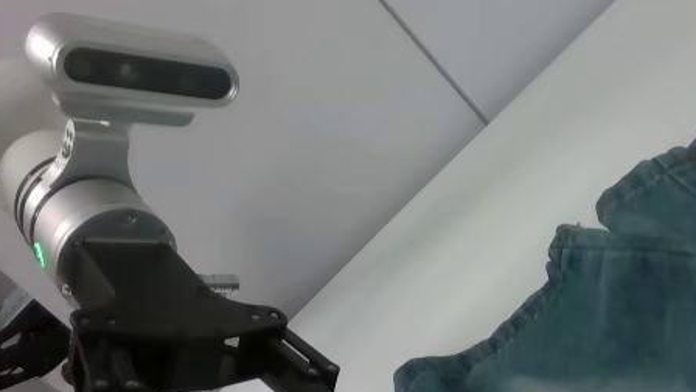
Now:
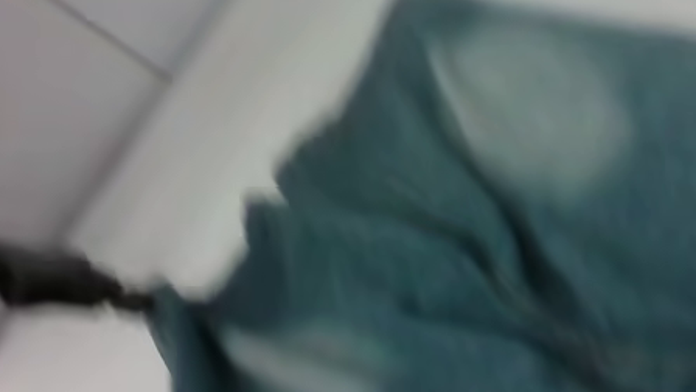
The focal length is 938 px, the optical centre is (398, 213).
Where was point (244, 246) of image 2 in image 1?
[545, 286]
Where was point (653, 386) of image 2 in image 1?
out of view
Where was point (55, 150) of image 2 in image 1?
[360, 174]
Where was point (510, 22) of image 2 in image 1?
out of view
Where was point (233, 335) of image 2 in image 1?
[516, 375]
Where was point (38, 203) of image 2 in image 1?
[331, 223]
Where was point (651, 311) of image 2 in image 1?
out of view
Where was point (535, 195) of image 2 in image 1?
out of view
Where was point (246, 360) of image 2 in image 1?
out of view
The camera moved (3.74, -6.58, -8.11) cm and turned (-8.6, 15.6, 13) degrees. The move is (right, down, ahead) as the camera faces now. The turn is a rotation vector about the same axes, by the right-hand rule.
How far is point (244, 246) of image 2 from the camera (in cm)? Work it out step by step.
Same point in image 1: (545, 286)
Lens distortion: small
With the camera's turn undone = (545, 286) rotated by (8.6, -15.6, -13) degrees = (286, 139)
Disparity in y = 139 − 246 = -107 px
Pixels from centre = 139 − 213 = -74 px
Depth = (focal length × move down − pixels from centre × move ahead) ÷ disparity = (938 × (-6.58) − (-74) × (-8.11)) ÷ (-107) = (-6172.04 − 600.14) ÷ (-107) = -6772.18 ÷ (-107) = 63.3 cm
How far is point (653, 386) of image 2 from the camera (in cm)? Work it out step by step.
Same point in image 1: out of view, so can't triangulate
Depth by eye ≈ 35.7 cm
